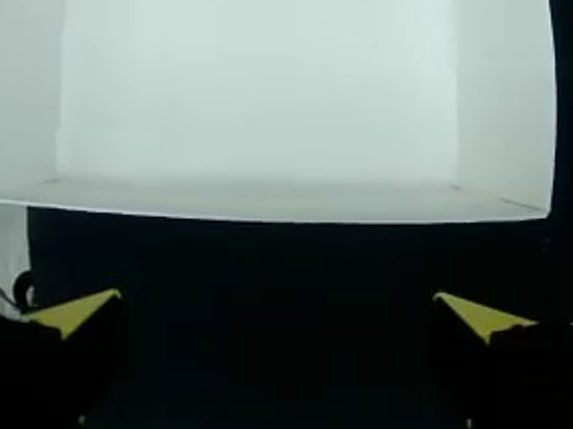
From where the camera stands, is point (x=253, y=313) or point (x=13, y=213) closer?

point (x=253, y=313)

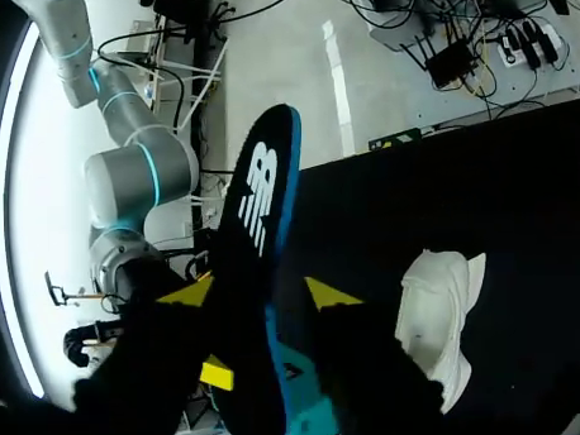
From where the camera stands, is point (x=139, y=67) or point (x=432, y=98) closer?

point (x=432, y=98)

